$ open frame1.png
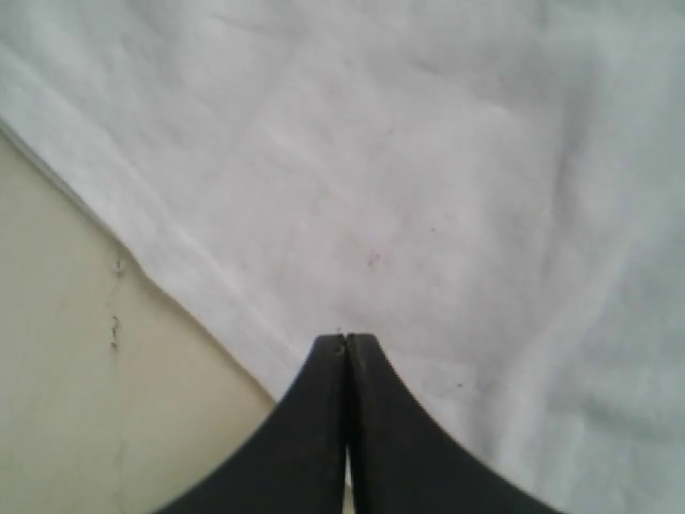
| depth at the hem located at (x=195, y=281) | 18.9 cm |
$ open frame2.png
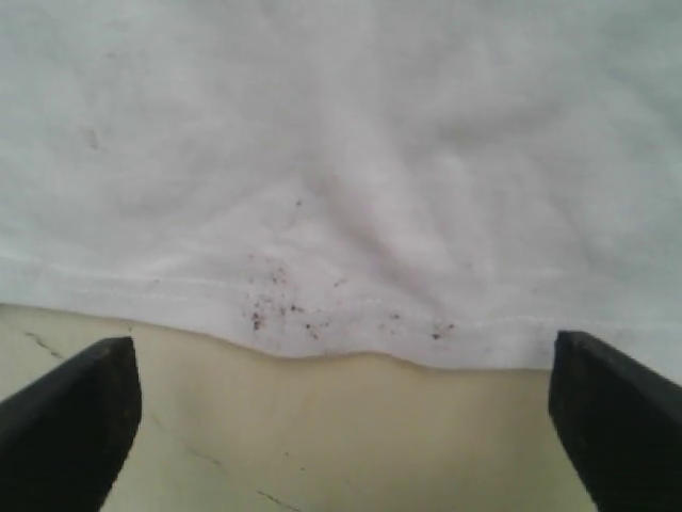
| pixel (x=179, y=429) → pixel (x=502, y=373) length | 11.4 cm |
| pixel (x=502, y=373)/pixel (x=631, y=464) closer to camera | pixel (x=631, y=464) |
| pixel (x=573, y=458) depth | 11.0 cm |
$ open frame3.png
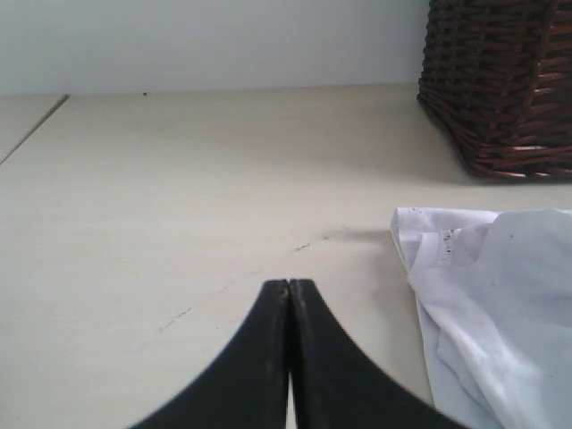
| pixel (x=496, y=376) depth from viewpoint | 23.8 cm |
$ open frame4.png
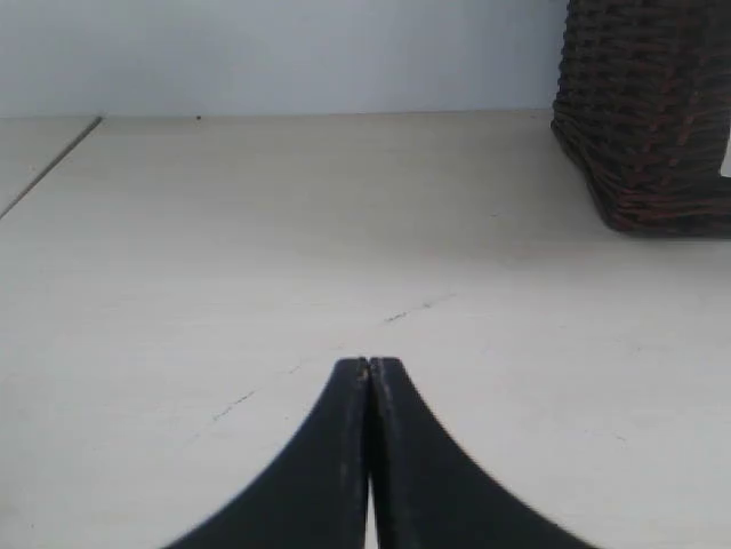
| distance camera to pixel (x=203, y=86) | 67.0 cm |
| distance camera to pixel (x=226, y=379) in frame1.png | 19.3 cm |
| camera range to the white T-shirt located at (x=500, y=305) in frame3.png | 28.1 cm |
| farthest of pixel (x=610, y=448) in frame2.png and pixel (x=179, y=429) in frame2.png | pixel (x=179, y=429) in frame2.png |
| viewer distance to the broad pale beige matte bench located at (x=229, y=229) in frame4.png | 48.3 cm |
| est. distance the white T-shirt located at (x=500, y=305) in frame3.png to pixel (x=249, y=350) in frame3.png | 24.9 cm |
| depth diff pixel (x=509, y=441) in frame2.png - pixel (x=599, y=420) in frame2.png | 7.7 cm |
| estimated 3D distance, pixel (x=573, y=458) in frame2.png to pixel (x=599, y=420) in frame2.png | 1.5 cm |
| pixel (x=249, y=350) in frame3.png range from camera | 8.1 cm |
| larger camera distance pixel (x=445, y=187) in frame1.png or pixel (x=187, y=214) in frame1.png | pixel (x=187, y=214) in frame1.png |
